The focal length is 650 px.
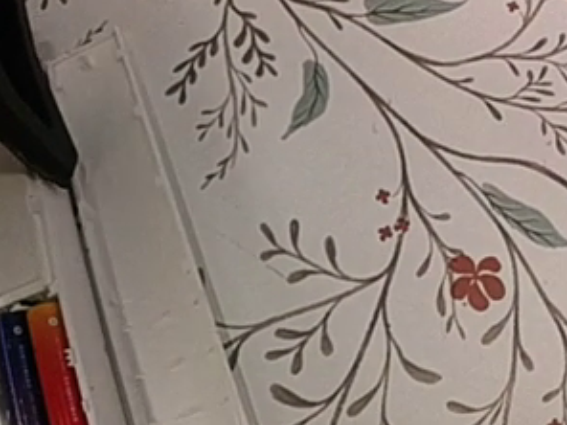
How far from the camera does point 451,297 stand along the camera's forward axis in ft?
0.535

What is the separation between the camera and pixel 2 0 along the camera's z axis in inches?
6.61

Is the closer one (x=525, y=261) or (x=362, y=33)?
(x=525, y=261)

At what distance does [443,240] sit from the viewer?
6.65 inches

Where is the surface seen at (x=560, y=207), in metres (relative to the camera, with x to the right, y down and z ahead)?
(0.075, -0.001, 0.166)

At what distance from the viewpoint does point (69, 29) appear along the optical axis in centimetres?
21.9

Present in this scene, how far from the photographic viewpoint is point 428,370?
158mm

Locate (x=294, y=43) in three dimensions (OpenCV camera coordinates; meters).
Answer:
(0.004, -0.052, 0.199)

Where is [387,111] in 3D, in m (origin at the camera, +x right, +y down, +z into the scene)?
(0.030, -0.029, 0.185)

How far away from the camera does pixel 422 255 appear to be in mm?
169

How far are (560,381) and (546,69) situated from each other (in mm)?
89

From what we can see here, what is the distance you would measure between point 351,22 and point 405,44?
0.019 m

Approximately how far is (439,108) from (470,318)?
0.060m

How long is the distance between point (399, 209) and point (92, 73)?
0.111m

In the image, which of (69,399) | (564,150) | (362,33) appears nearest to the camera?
(69,399)

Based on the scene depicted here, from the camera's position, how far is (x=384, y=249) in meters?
0.171

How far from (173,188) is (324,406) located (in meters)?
0.075

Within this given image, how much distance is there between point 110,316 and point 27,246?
0.031m

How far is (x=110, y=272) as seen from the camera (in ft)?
0.598

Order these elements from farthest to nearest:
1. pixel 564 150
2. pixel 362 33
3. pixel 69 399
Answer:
pixel 362 33 > pixel 564 150 > pixel 69 399

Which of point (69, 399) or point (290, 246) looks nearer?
point (69, 399)

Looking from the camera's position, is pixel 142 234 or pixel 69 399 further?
pixel 142 234

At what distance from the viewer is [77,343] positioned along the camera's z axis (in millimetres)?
156
